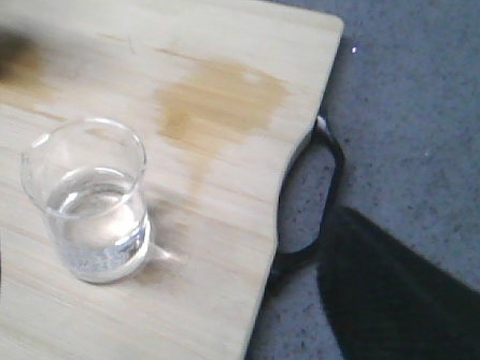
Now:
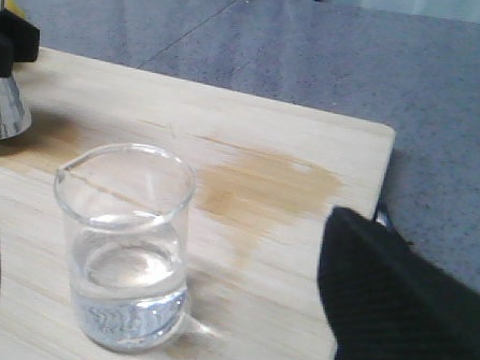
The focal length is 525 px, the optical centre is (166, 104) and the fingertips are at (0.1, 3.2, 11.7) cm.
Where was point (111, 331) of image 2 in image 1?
[89, 269]
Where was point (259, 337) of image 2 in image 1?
[211, 258]
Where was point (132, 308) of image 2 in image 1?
[104, 255]
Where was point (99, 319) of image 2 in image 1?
[78, 262]
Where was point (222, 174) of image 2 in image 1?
[179, 93]
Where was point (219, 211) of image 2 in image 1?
[176, 135]
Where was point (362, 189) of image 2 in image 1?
[306, 98]
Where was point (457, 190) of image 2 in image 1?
[396, 79]
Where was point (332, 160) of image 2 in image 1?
[280, 65]
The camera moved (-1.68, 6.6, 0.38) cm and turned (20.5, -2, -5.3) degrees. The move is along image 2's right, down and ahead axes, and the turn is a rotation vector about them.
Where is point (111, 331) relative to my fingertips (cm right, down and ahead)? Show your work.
In image 1: (89, 269)
Lens distortion: small
Corrected for the turn = (89, 269) rotated by (-20.5, 2, 5.3) degrees = (66, 502)
Shift in y = 502 − 331 = 171 px
Pixels from centre = 502 − 104 = 398 px
Depth = (focal length × move down − pixels from centre × move ahead) / shift = (525 × 6.6 − 398 × 0.38) / 171 = (3465 − 151.24) / 171 = 3313.76 / 171 = 19.4 cm
Right of the camera = (x − centre x) × depth / focal length = (111 − 166) × 19.4 / 525 = -2.0 cm
Down from the camera = (y − centre y) × depth / focal length = (331 − 104) × 19.4 / 525 = 8.4 cm
Offset = (right, down, depth) − fingertips = (-2.0, 8.4, 19.4) − (0.1, 3.2, 11.7) = (-2.1, 5.2, 7.7) cm
Between the fingers? no
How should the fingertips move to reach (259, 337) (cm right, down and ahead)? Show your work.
In image 1: (211, 258)
Lens distortion: small
Corrected for the turn = (211, 258) rotated by (-20.5, 2, 5.3) degrees = (213, 504)
Shift in y = 504 − 337 = 167 px
Pixels from centre = 504 − 104 = 400 px
Depth = (focal length × move down − pixels from centre × move ahead) / shift = (525 × 6.6 − 400 × 0.38) / 167 = (3465 − 152) / 167 = 3313 / 167 = 19.8 cm
Right of the camera = (x − centre x) × depth / focal length = (259 − 166) × 19.8 / 525 = 3.5 cm
Down from the camera = (y − centre y) × depth / focal length = (337 − 104) × 19.8 / 525 = 8.8 cm
Offset = (right, down, depth) − fingertips = (3.5, 8.8, 19.8) − (0.1, 3.2, 11.7) = (3.4, 5.6, 8.1) cm
Between the fingers? no
